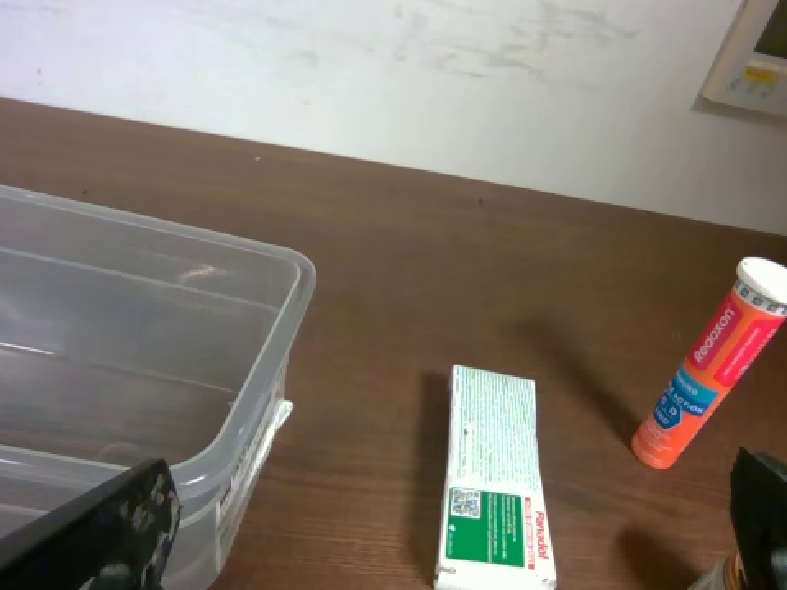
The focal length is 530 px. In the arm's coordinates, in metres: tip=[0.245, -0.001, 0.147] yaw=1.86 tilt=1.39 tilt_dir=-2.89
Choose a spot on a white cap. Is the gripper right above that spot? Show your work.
White cap: pixel (766, 276)
Going straight down, the gripper lands: below the picture
Error right in the picture ≈ 0.167 m
Error up in the picture ≈ 0.154 m
Picture right, in the arm's axes = (cos(yaw), sin(yaw)) = (cos(1.86), sin(1.86)) = (-0.285, 0.958)
Picture up, in the arm's axes = (-sin(yaw), cos(yaw)) = (-0.958, -0.285)
Move = error right × picture right + error up × picture up = 0.167 × (-0.285, 0.958) + 0.154 × (-0.958, -0.285) = (-0.195, 0.116) m
Target = tip + move = (0.245, -0.001) + (-0.195, 0.116) = (0.050, 0.115) m
Distance to move = √((-0.195)² + 0.116²) = 0.227 m
Lined up (within 0.02 m)? 0.227 ≥ 0.02, so no
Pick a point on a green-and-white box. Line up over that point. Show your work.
Green-and-white box: pixel (495, 546)
Going straight down, the gripper lands: below the picture
Error right in the picture ≈ 0.055 m
Error up in the picture ≈ 0.066 m
Picture right, in the arm's axes = (cos(yaw), sin(yaw)) = (cos(1.86), sin(1.86)) = (-0.285, 0.958)
Picture up, in the arm's axes = (-sin(yaw), cos(yaw)) = (-0.958, -0.285)
Move = error right × picture right + error up × picture up = 0.055 × (-0.285, 0.958) + 0.066 × (-0.958, -0.285) = (-0.079, 0.034) m
Target = tip + move = (0.245, -0.001) + (-0.079, 0.034) = (0.166, 0.033) m
Distance to move = √((-0.079)² + 0.034²) = 0.086 m
Lined up before moving (within 0.02 m)? 0.086 ≥ 0.02, so no
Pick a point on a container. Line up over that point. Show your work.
Container: pixel (105, 320)
Going straight down, the gripper lands: below the picture
Error right in the picture ≈ -0.148 m
Error up in the picture ≈ 0.157 m
Picture right, in the arm's axes = (cos(yaw), sin(yaw)) = (cos(1.86), sin(1.86)) = (-0.285, 0.958)
Picture up, in the arm's axes = (-sin(yaw), cos(yaw)) = (-0.958, -0.285)
Move = error right × picture right + error up × picture up = -0.148 × (-0.285, 0.958) + 0.157 × (-0.958, -0.285) = (-0.108, -0.187) m
Target = tip + move = (0.245, -0.001) + (-0.108, -0.187) = (0.137, -0.188) m
Distance to move = √((-0.108)² + (-0.187)²) = 0.216 m
Lined up before moving (within 0.02 m)? 0.216 ≥ 0.02, so no
